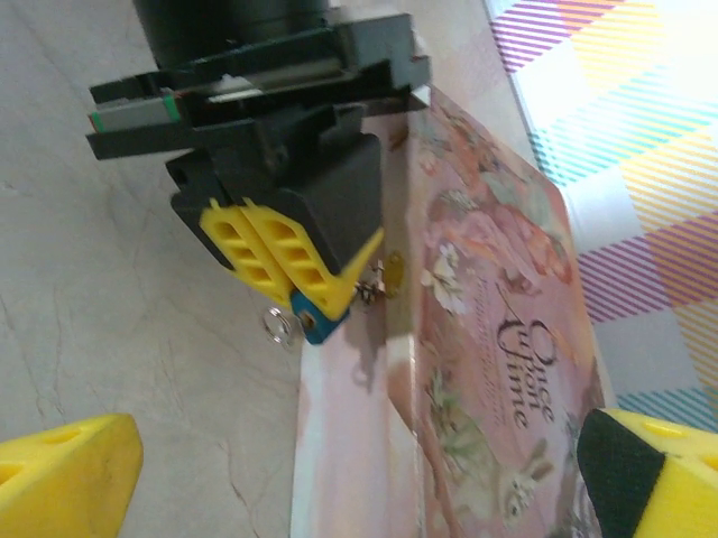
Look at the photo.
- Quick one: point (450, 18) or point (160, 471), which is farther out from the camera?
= point (450, 18)
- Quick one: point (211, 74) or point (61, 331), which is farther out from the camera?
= point (61, 331)
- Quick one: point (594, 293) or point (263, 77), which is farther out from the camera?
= point (594, 293)
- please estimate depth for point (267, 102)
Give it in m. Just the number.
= 0.121
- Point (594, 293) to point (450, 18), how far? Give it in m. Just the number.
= 0.373
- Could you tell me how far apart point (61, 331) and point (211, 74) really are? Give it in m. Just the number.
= 0.122
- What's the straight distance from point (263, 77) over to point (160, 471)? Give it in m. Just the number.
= 0.159
